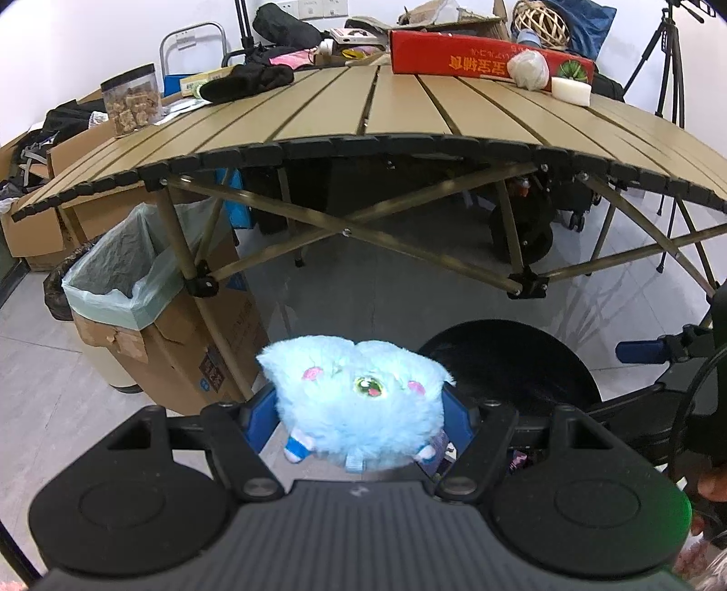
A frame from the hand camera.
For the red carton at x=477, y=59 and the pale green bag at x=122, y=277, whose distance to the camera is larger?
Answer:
pale green bag
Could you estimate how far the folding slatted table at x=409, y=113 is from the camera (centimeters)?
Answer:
22.5
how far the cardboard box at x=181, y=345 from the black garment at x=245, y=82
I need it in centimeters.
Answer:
36.1
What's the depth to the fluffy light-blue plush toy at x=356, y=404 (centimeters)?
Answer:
12.0
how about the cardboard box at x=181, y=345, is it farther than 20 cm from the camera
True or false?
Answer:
true
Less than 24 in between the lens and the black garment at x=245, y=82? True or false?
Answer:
true
